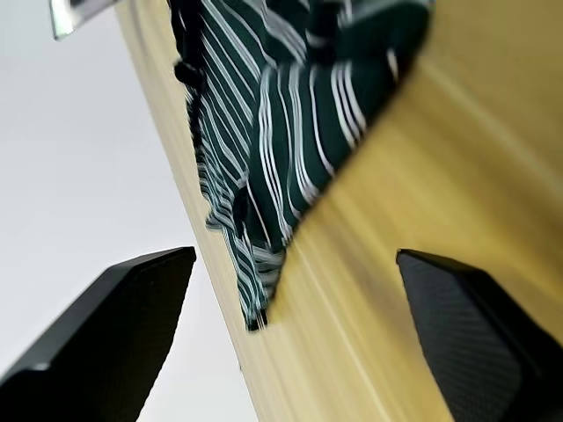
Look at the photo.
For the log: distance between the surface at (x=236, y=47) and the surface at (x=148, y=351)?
Around 20.7 cm, point to point.
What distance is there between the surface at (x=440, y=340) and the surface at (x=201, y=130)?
Somewhere around 33.0 cm.
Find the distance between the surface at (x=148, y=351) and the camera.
7.0 cm, roughly.
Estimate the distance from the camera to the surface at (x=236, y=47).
It's about 19.6 cm away.
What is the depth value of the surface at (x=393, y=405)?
Its depth is about 15.8 cm.
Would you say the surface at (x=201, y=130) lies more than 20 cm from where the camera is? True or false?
true
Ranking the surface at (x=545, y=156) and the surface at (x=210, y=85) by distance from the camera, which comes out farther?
The surface at (x=210, y=85) is further.
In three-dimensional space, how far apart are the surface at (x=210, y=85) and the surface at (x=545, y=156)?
They're about 26.5 cm apart.
